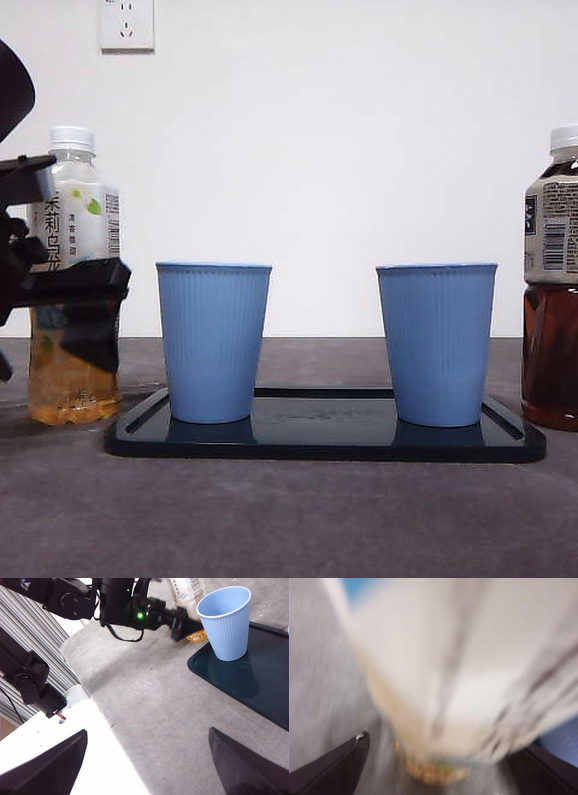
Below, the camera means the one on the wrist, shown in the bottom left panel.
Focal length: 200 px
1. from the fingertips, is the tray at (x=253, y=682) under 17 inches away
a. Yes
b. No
a. Yes
